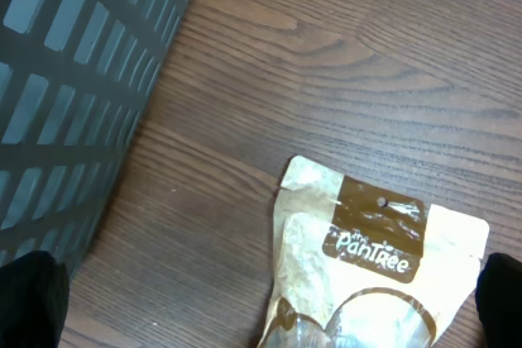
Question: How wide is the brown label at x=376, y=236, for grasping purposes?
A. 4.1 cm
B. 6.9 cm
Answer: B

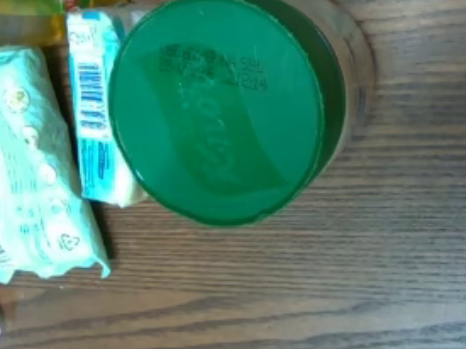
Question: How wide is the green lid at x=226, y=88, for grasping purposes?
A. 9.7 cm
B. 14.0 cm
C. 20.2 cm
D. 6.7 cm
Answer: D

